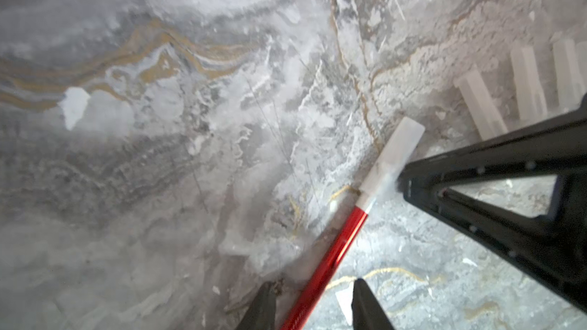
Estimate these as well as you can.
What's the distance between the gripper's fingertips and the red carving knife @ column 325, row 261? The red carving knife @ column 325, row 261 is located 1.6 cm from the end effector's fingertips.
